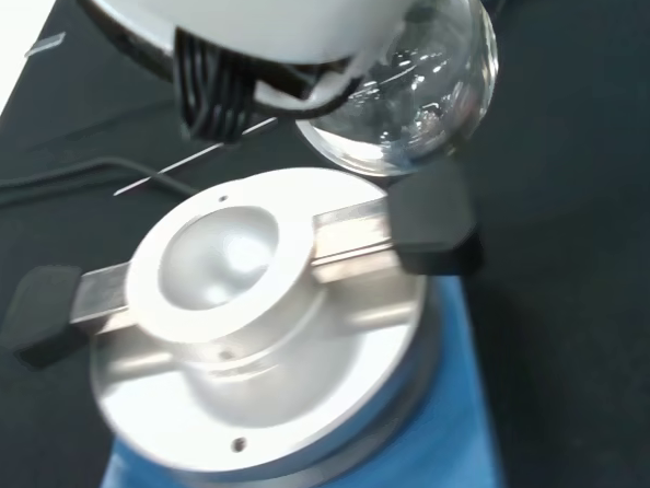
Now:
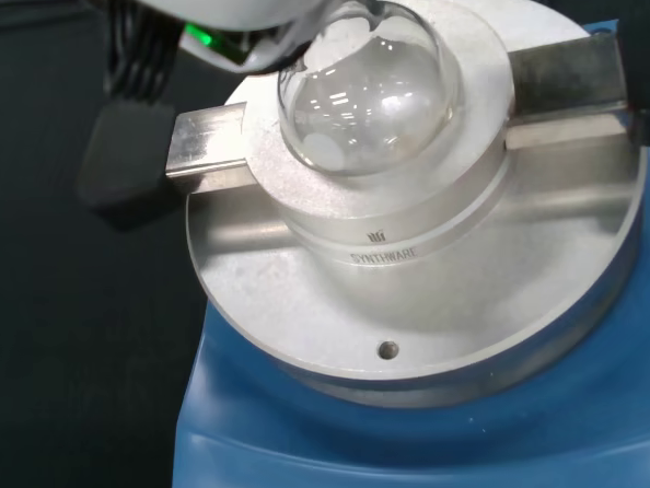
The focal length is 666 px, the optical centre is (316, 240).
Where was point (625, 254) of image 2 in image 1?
[416, 355]
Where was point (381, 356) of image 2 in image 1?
[233, 450]
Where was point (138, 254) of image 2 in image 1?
[70, 397]
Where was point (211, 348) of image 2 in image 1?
[119, 466]
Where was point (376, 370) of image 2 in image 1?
[229, 461]
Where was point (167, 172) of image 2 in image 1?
[72, 319]
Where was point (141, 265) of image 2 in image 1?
[73, 407]
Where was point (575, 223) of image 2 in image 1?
[375, 333]
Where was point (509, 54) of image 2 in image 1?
[319, 214]
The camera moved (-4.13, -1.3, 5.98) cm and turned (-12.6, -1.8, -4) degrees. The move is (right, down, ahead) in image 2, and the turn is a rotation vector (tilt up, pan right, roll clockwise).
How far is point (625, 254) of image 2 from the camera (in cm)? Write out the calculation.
Same point in image 1: (416, 355)
Lens distortion: small
Corrected for the turn = (416, 355) rotated by (12.6, 1.8, 4) degrees = (433, 215)
Shift in x = 433 - 625 = -192 px
Pixels from centre = 433 - 316 = 117 px
Depth = (focal length · move right - pixels from centre · move ahead) / shift = (666 · (-4.13) - 117 · 5.98) / (-192) = (-2750.58 - 699.66) / (-192) = -3450.24 / (-192) = 18.0 cm
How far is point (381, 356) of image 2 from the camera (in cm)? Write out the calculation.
Same point in image 1: (233, 450)
Lens distortion: small
Corrected for the turn = (233, 450) rotated by (12.6, 1.8, 4) degrees = (248, 292)
Shift in x = 248 - 381 = -133 px
Pixels from centre = 248 - 316 = -68 px
Depth = (focal length · move right - pixels from centre · move ahead) / shift = (666 · (-4.13) - (-68) · 5.98) / (-133) = (-2750.58 - (-406.64)) / (-133) = -2343.94 / (-133) = 17.6 cm
